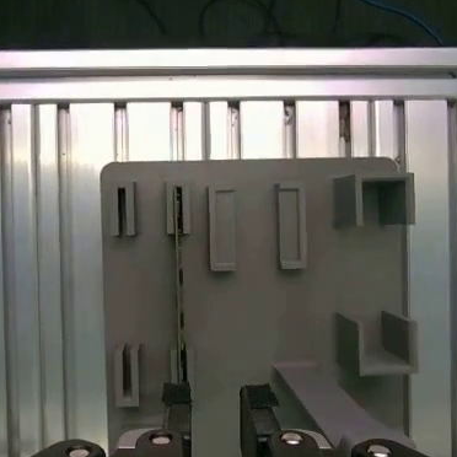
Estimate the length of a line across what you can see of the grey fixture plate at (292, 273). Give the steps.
True span ~ 21.3 cm
Edges: (106, 318), (407, 312)
Apparent span = sqrt((407 - 106)**2 + (318 - 312)**2) = 301 px
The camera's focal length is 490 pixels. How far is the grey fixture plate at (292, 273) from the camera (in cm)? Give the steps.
Distance from the camera = focal length * true span / apparent span = 490 * 21.3 / 301 = 34.7 cm
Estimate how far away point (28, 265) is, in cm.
33.7
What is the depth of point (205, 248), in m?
0.333
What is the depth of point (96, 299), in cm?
33.8
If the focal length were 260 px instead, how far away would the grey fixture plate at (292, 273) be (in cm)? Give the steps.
Distance from the camera = focal length * true span / apparent span = 260 * 21.3 / 301 = 18.4 cm
